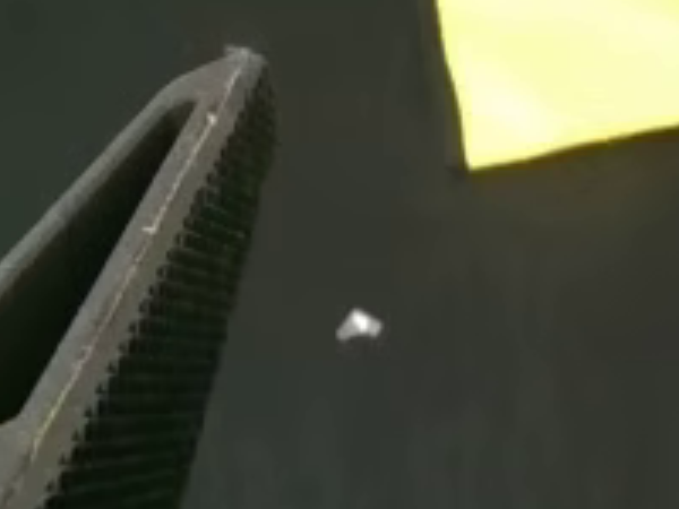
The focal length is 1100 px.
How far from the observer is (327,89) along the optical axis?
475 millimetres

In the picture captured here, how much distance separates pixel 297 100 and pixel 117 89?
81 millimetres

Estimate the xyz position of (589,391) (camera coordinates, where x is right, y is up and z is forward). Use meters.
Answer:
(0.087, -0.048, 0.377)

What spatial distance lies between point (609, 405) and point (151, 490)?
29.8cm

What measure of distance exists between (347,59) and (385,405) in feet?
0.534

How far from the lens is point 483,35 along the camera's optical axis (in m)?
0.463

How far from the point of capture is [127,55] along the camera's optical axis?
51.0 cm

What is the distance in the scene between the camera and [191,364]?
0.103m

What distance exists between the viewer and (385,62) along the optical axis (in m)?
0.475

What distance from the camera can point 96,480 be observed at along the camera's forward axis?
0.281 ft

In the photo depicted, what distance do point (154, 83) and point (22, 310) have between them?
1.362 feet

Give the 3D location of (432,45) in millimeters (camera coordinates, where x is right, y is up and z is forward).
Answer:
(40, 90, 472)

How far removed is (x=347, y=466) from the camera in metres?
0.386

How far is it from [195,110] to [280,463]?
0.967 feet

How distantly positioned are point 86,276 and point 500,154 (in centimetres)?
34.6

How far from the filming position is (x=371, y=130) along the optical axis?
45.8 centimetres

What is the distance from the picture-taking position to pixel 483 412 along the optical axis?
0.383 m

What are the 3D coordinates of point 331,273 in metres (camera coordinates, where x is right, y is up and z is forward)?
(-0.002, -0.007, 0.428)
